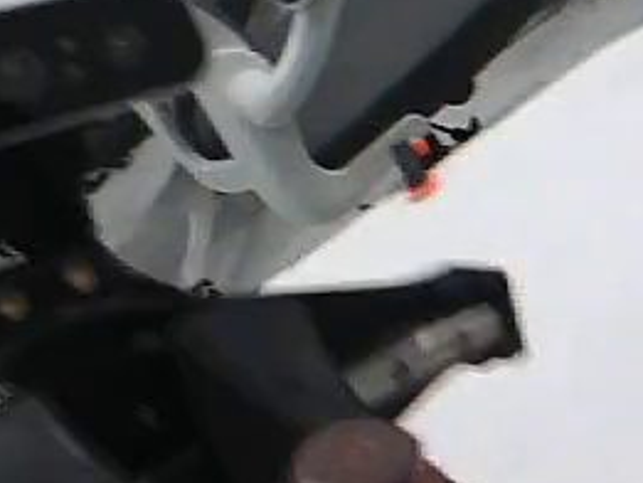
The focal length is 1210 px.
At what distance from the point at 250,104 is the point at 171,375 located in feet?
4.07

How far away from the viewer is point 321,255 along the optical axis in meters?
0.67

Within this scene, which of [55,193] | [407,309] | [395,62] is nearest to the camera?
[407,309]

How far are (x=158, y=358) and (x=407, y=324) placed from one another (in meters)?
0.04

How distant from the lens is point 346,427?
133mm

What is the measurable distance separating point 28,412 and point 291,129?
1.30 m

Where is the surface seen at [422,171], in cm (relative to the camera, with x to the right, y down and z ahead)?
(5.5, -3.8, 65.9)

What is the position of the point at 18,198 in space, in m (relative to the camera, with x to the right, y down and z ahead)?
(-0.053, -0.007, 0.218)

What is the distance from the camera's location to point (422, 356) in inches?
7.30

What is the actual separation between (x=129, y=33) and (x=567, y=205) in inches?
15.63

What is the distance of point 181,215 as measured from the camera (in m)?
2.60

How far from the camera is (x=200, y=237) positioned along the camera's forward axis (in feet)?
7.80

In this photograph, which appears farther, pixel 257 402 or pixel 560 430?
pixel 560 430

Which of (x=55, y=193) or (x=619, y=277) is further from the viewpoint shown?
(x=619, y=277)

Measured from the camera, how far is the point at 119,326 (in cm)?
19.4

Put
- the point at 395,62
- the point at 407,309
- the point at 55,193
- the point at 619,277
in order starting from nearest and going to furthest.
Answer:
the point at 407,309
the point at 55,193
the point at 619,277
the point at 395,62

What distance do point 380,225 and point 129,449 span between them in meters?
0.47

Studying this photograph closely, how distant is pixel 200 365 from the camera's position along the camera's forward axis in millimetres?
172

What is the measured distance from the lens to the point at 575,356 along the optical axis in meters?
0.48

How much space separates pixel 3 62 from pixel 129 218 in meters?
2.61

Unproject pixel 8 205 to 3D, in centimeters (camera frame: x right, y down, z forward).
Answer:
(-5.4, -0.6, 21.8)

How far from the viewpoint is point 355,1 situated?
1.78m

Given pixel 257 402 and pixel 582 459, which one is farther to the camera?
pixel 582 459
